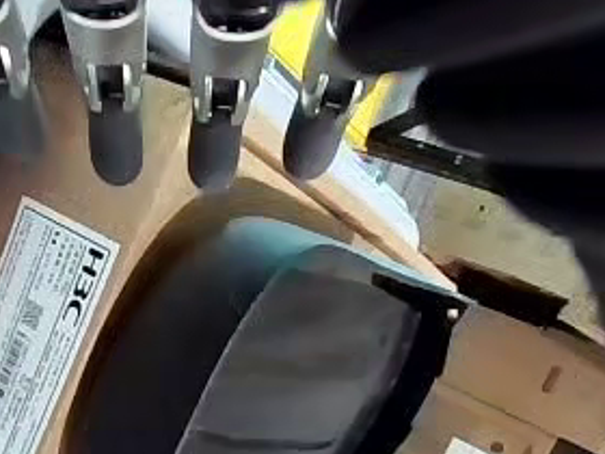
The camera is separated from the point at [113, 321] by 0.21 metres.
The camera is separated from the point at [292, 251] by 0.21 metres.
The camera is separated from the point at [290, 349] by 0.30 metres.
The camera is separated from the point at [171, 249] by 0.22 metres.
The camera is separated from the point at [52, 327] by 0.21 metres.
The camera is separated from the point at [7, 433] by 0.21 metres.
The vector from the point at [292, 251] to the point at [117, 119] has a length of 0.08 metres.
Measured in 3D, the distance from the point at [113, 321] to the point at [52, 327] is 0.02 metres.
